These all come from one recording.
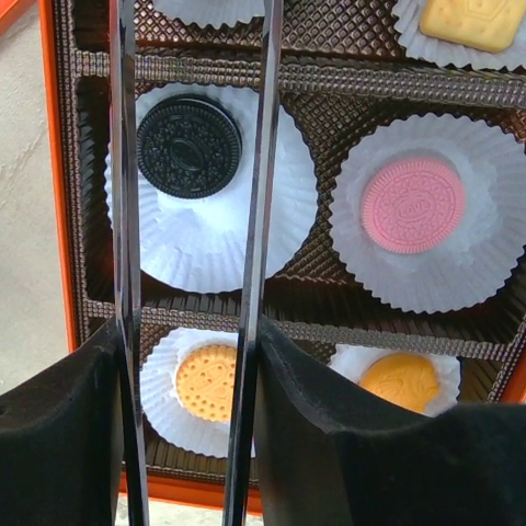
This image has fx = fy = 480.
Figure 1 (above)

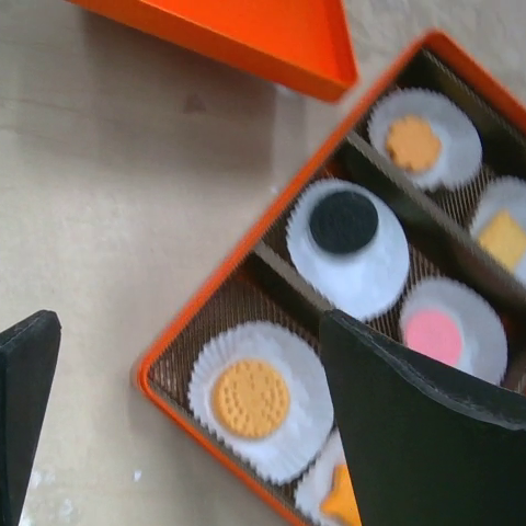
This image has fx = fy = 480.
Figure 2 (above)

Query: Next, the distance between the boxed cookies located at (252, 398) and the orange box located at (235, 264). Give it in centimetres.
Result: 8.6 cm.
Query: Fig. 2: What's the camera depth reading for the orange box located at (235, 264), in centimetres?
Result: 26.6 cm.
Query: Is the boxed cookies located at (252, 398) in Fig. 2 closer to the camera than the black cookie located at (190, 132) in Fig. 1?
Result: Nope.
